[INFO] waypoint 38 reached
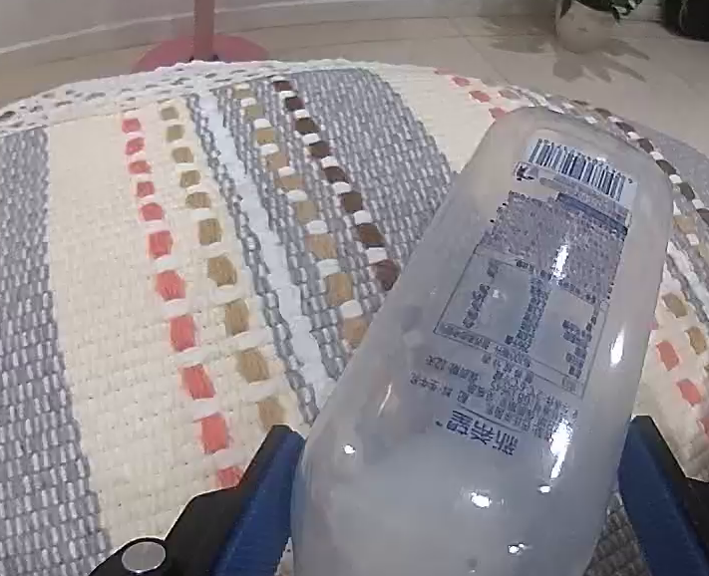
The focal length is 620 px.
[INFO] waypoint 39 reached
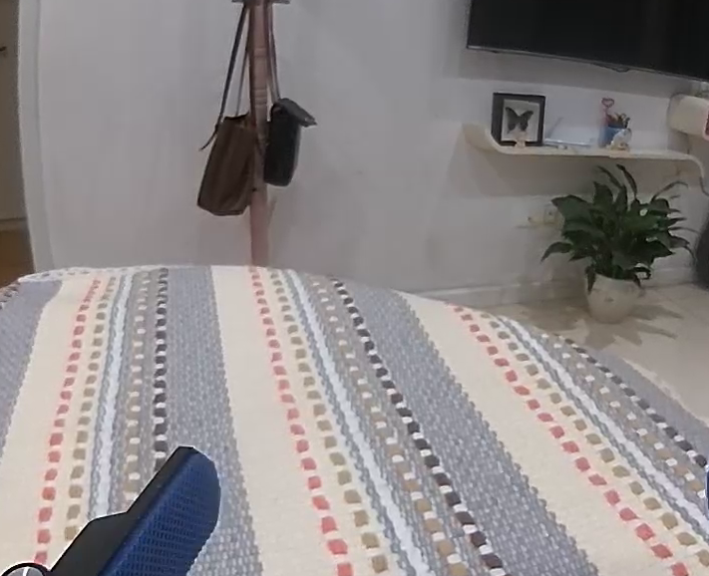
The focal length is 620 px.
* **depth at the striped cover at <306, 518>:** 24.5cm
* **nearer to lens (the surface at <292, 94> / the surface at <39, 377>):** the surface at <39, 377>
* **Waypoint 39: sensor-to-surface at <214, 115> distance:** 169.7cm
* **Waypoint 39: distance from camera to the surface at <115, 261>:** 179.9cm
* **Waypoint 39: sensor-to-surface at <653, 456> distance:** 26.8cm
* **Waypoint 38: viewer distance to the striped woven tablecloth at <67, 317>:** 14.3cm
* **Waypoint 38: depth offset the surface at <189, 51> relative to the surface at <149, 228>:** 128.3cm
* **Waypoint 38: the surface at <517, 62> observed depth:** 168.7cm
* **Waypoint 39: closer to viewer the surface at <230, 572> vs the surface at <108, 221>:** the surface at <230, 572>
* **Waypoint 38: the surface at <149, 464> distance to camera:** 12.7cm
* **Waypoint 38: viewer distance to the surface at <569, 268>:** 11.6cm
